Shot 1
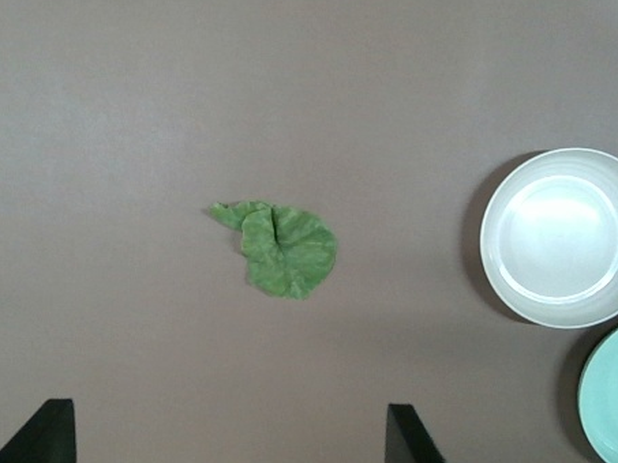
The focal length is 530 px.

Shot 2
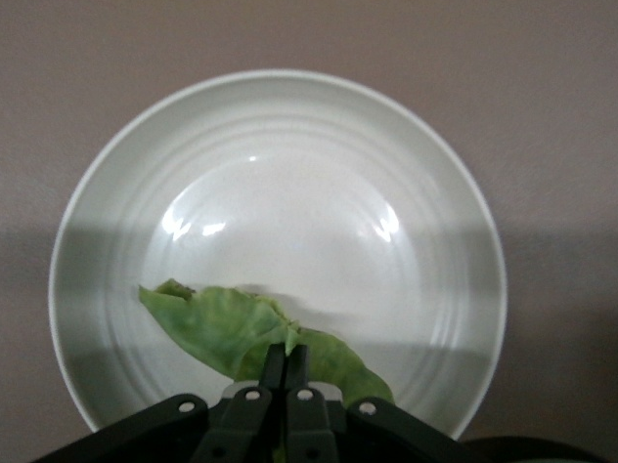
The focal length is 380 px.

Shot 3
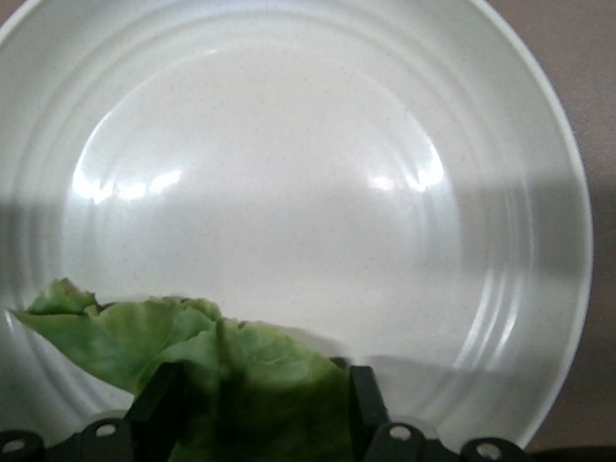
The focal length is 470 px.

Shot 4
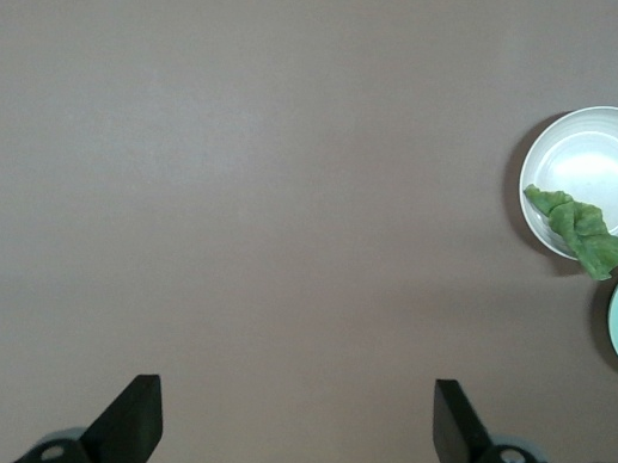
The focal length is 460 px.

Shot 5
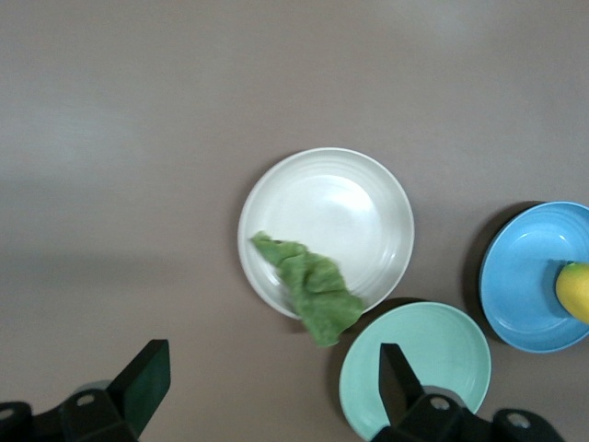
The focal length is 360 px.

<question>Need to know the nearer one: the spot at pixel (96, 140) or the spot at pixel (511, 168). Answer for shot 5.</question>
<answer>The spot at pixel (96, 140) is closer.</answer>
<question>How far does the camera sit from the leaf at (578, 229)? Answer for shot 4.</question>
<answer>Its depth is about 22.9 in.</answer>
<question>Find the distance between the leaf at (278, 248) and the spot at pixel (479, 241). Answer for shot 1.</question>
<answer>Around 8.9 in, point to point.</answer>
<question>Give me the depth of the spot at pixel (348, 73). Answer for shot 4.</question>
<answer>I'd estimate 23.4 in.</answer>
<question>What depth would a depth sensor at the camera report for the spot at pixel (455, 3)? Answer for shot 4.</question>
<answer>It's about 22.7 in away.</answer>
